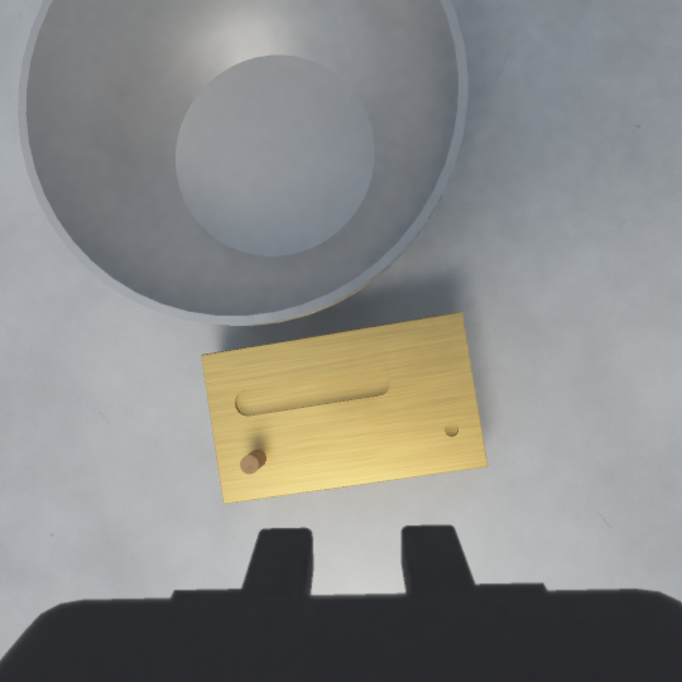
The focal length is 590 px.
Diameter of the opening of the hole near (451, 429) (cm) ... 0.6
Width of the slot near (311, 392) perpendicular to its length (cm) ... 1.2
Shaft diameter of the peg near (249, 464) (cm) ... 0.8
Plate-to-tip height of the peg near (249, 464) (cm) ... 1.5
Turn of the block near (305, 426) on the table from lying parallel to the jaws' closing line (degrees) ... 8
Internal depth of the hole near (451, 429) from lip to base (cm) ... 0.3
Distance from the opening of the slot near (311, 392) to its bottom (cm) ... 0.3
